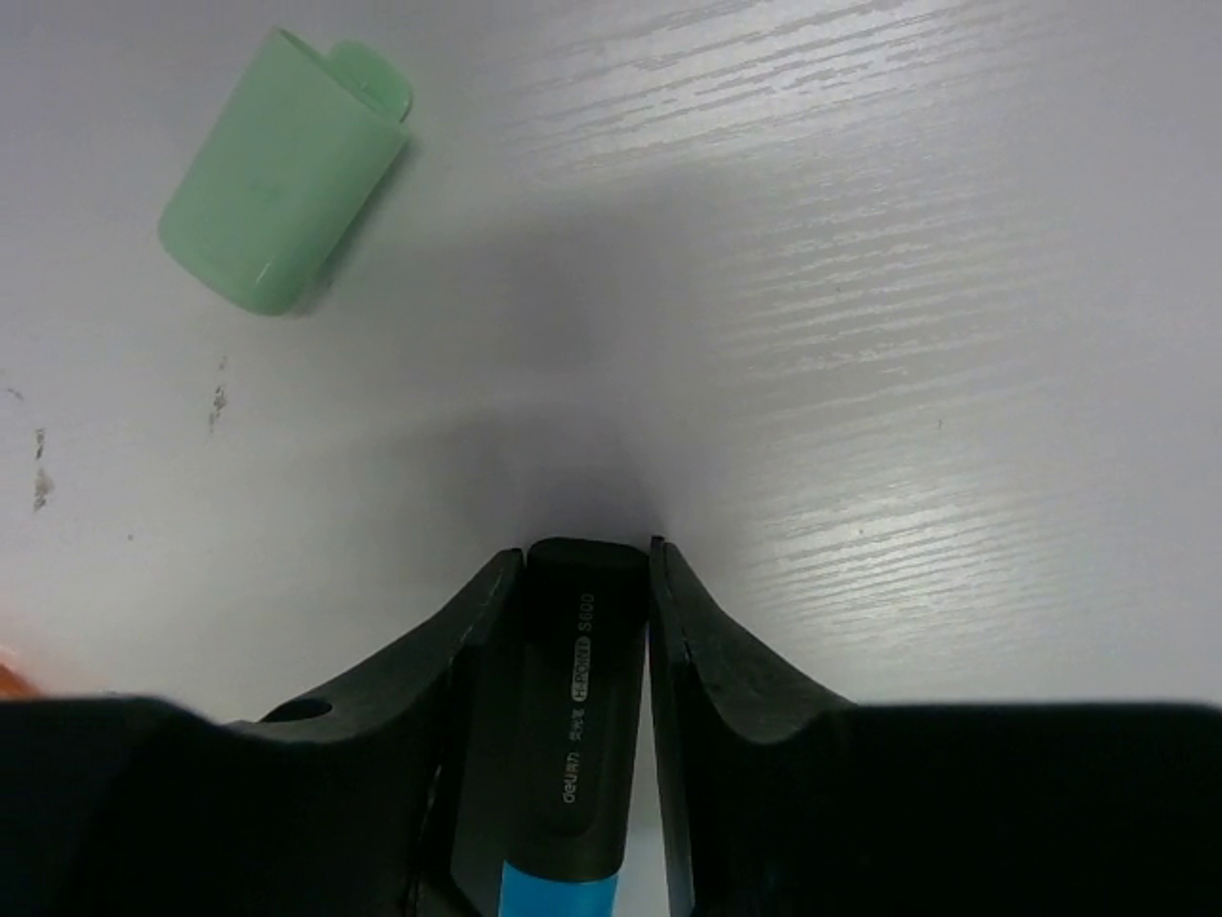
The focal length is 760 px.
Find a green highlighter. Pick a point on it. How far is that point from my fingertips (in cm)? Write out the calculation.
Where the fingertips would meet: at (588, 562), depth ~ 14.9 cm
Green highlighter: at (308, 134), depth ~ 11.4 cm
Forward = object depth - fingertip depth = 11.4 - 14.9 = -3.5 cm
Right of the fingertips ~ -4.1 cm
Down from the fingertips ~ -6.9 cm
Straight-line distance = sqrt(forward**2 + right**2 + down**2) = sqrt((-3.5)**2 + (-4.1)**2 + (-6.9)**2) = 8.8 cm
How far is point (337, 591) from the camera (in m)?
0.16
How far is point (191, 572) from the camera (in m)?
0.16
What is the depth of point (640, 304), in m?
0.13
